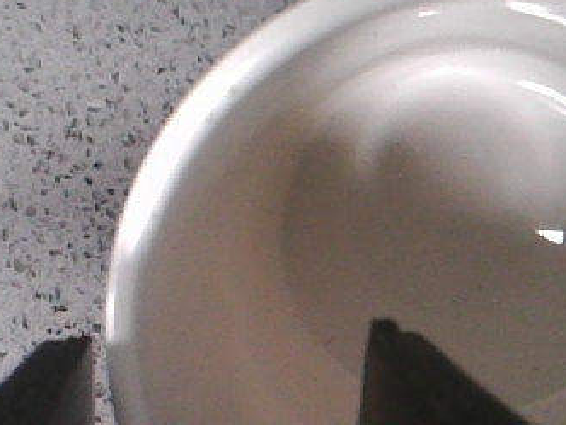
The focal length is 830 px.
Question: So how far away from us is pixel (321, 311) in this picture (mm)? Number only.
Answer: 188

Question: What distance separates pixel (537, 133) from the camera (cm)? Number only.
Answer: 17.6

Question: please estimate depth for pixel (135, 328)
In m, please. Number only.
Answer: 0.109

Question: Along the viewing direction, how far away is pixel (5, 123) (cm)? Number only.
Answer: 19.9

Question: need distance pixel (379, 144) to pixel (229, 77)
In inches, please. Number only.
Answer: 3.3

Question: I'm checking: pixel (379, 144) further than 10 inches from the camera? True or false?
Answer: false

